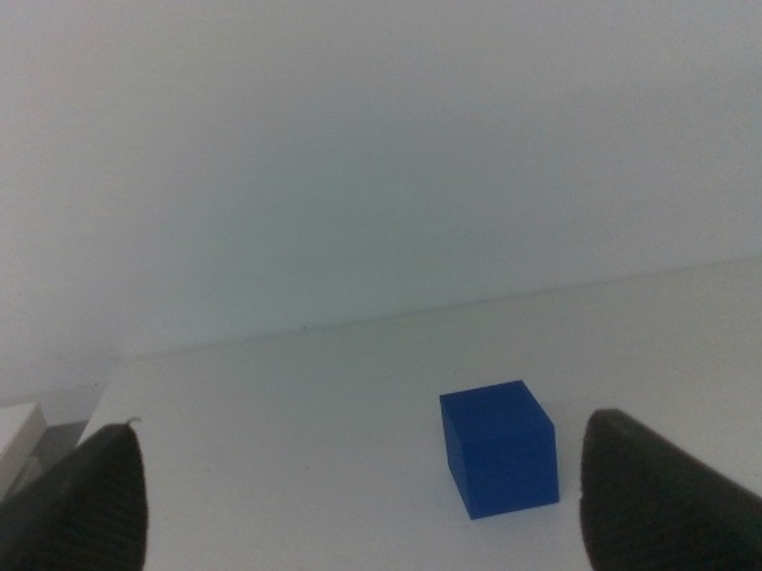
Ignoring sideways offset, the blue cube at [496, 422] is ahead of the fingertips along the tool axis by 0.232 metres.
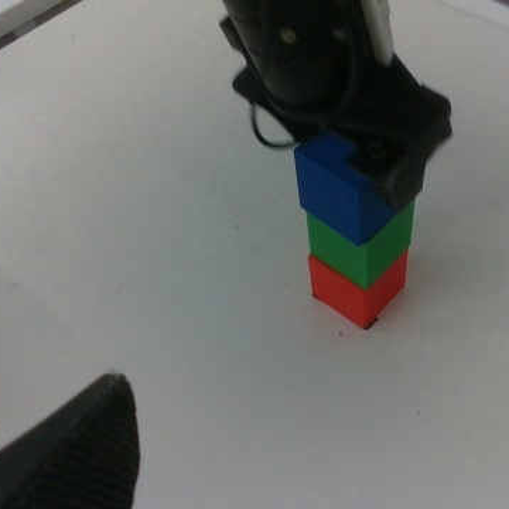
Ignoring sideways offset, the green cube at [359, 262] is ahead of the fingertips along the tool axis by 0.275 metres.
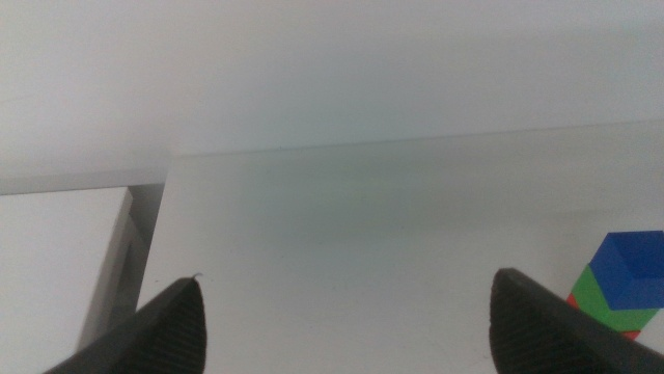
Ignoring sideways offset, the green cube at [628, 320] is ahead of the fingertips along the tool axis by 0.270 metres.
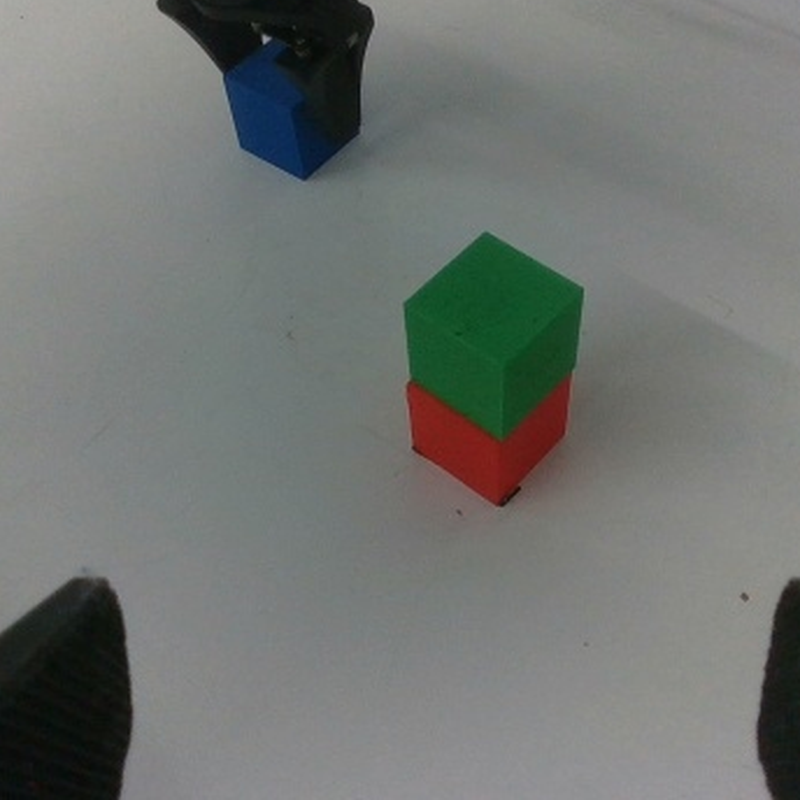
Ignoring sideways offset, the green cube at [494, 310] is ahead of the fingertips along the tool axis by 0.281 metres.
